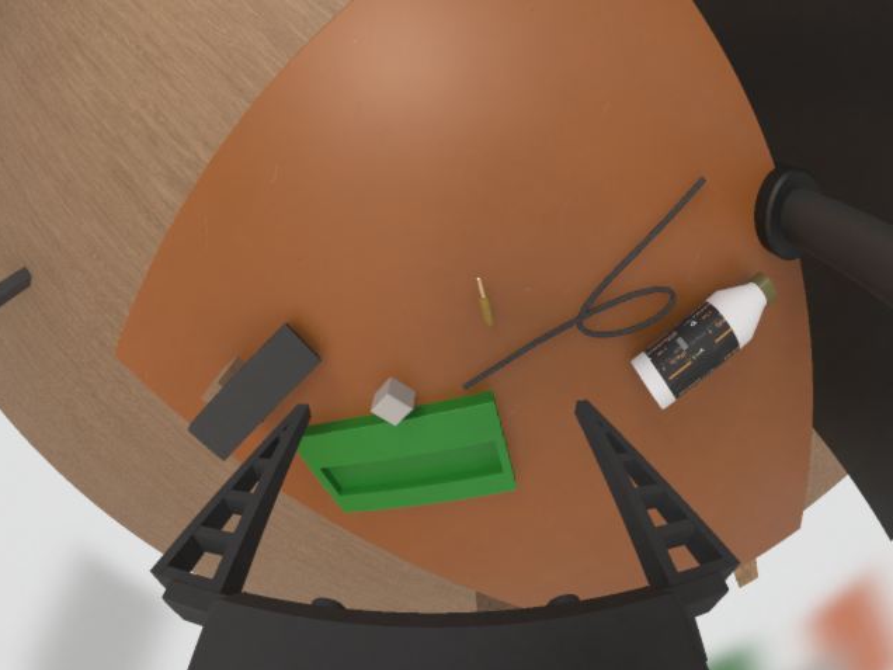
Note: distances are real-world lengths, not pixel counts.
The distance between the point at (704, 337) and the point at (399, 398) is 26.7 cm.
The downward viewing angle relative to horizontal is 59 deg.
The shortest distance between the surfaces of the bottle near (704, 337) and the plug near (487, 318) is 13.1 cm.
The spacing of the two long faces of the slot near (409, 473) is 5.3 cm.
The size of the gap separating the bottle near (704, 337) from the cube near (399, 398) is 19.8 cm.
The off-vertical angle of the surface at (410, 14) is 90 deg.
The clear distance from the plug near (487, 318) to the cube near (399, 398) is 9.5 cm.
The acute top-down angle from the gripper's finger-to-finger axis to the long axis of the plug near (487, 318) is 75 deg.
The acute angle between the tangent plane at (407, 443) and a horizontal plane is 0 deg.
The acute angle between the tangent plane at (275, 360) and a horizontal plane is 32 deg.
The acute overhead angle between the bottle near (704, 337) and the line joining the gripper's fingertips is 44 deg.
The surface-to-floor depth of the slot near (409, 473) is 1.3 cm.
